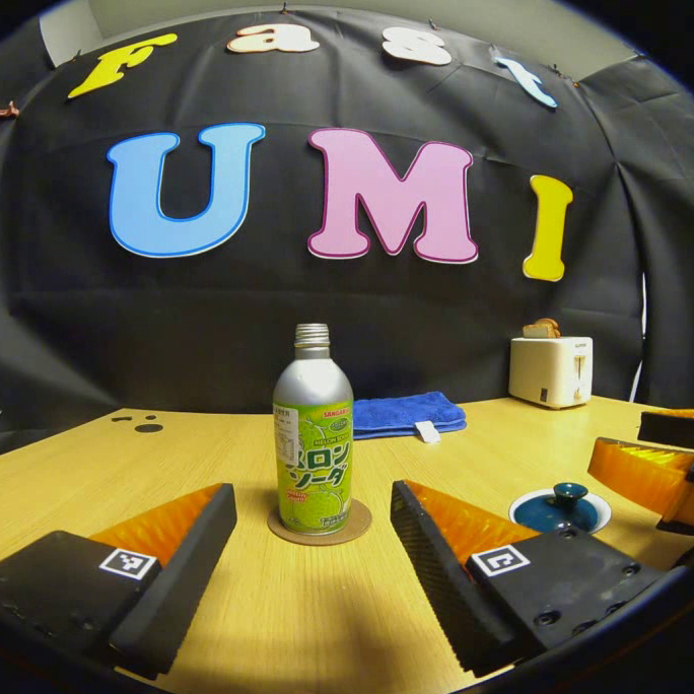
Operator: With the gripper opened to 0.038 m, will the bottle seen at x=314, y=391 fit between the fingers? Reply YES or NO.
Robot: NO
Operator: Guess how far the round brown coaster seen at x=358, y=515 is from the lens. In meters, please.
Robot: roughly 0.220 m
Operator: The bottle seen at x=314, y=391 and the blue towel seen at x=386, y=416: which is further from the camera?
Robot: the blue towel
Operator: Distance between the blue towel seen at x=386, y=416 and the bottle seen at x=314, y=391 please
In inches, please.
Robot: roughly 13.0 in
